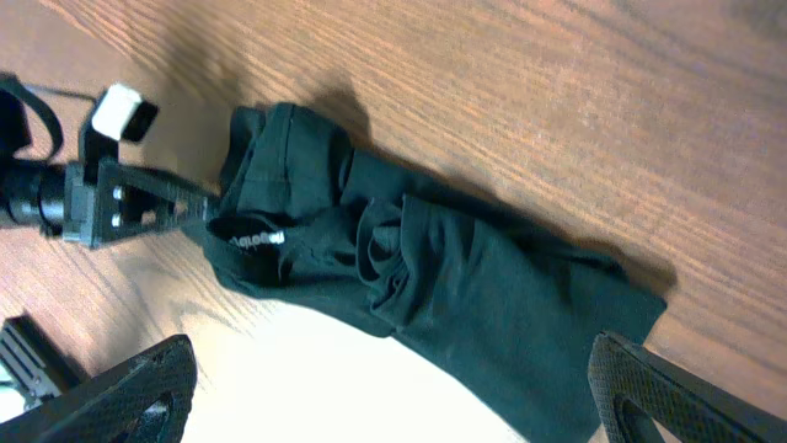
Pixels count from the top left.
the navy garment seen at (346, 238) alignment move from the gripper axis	left by 3.5cm; down by 6.8cm
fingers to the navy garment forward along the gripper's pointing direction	20.0cm
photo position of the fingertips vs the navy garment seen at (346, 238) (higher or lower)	lower
